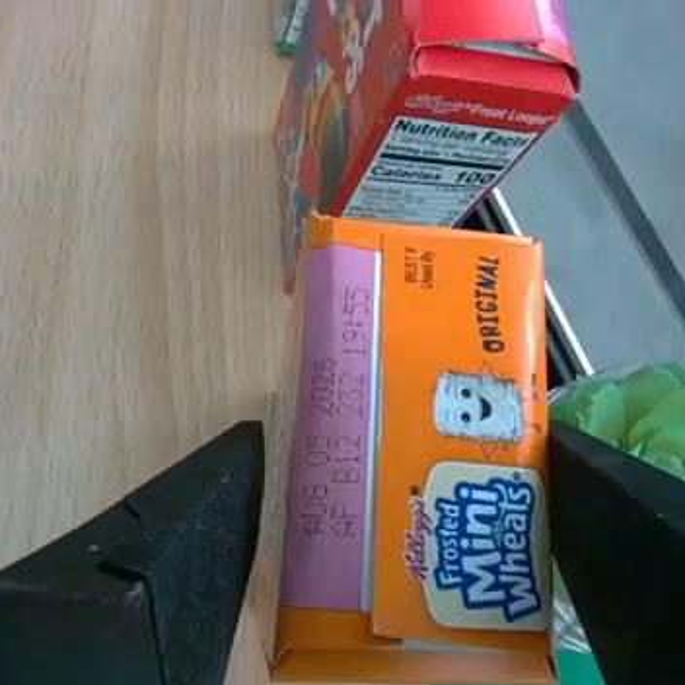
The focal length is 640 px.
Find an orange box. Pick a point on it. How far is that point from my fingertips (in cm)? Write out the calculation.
Where the fingertips would meet: at (414, 455), depth ≈ 10.9 cm
Orange box: at (415, 468), depth ≈ 9.4 cm
Forward = object depth − fingertip depth = 9.4 − 10.9 = -1.5 cm
Right of the fingertips ≈ -0.1 cm
Down from the fingertips ≈ 0.0 cm
Straight-line distance = √(forward² + right² + down²) = √((-1.5)² + (-0.1)² + 0.0²) = 1.5 cm
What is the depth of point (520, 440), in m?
0.097
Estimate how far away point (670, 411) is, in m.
0.248
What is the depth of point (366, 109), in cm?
14.5
